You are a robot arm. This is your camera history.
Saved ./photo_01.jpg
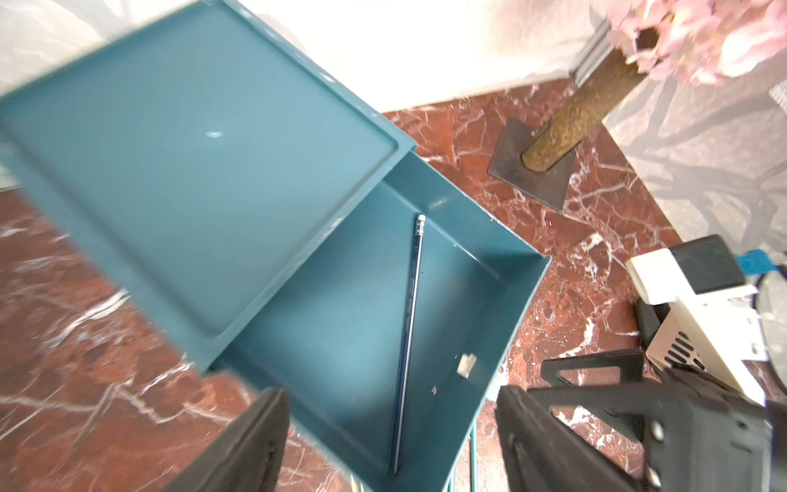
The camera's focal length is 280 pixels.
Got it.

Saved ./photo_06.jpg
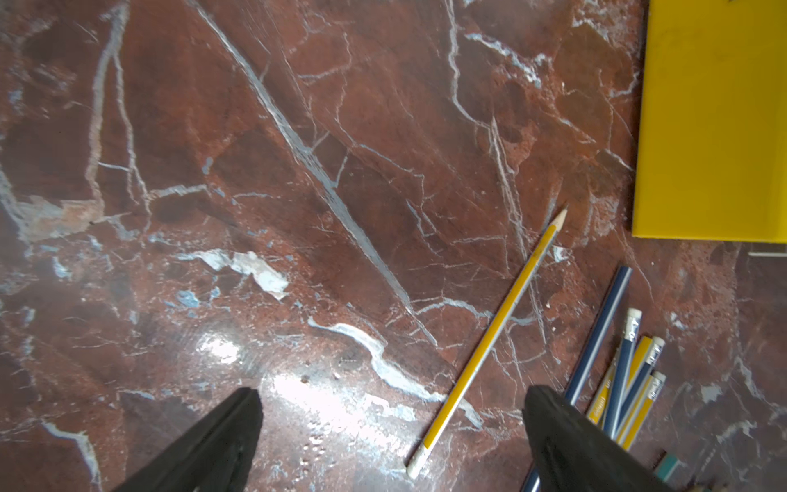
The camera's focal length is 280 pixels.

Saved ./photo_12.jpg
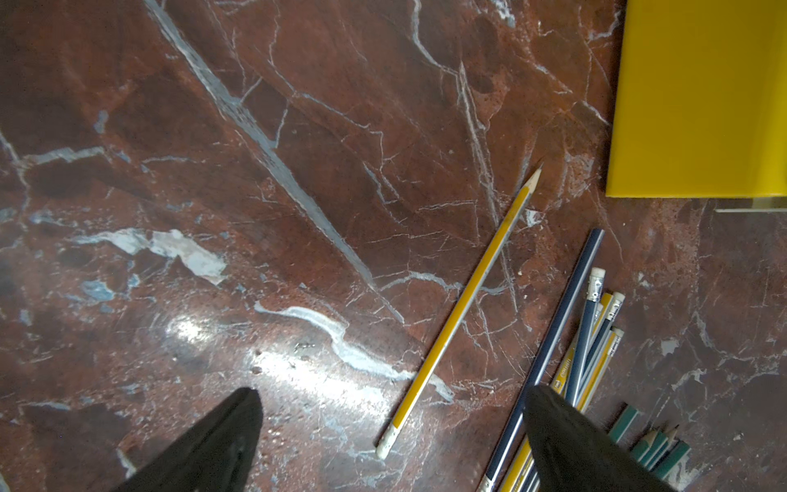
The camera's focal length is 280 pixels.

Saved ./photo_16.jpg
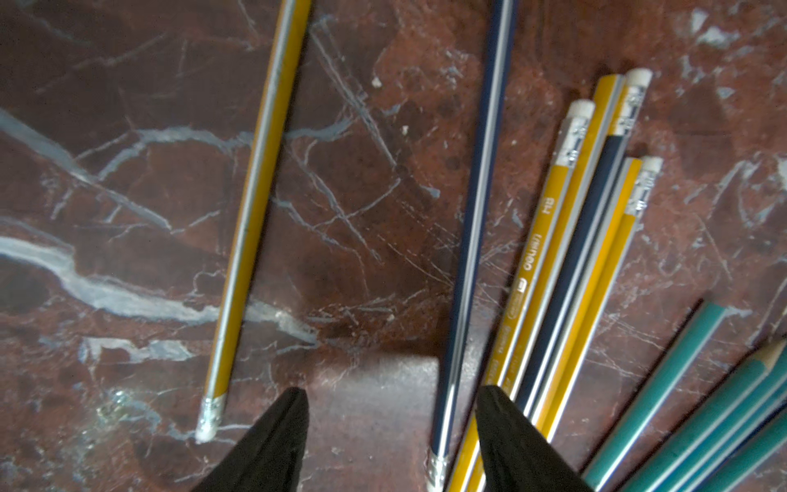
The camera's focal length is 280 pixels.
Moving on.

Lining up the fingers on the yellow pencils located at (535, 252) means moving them 2.0 in to the right and 1.7 in up.
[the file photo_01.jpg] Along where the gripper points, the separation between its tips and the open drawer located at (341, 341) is 3.9 in.
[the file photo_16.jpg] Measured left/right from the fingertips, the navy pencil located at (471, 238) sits 1.1 in to the right.
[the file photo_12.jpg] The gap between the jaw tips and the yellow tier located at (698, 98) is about 7.3 in.
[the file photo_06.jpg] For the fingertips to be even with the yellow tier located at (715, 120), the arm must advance 3.6 in.
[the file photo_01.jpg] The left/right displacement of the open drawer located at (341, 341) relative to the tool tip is 1.6 in to the left.
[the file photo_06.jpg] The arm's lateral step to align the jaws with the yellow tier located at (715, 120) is 6.5 in to the right.
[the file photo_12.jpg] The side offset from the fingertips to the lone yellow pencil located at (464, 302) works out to 1.7 in to the right.
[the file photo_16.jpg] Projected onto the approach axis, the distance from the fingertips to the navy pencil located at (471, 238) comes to 1.0 in.
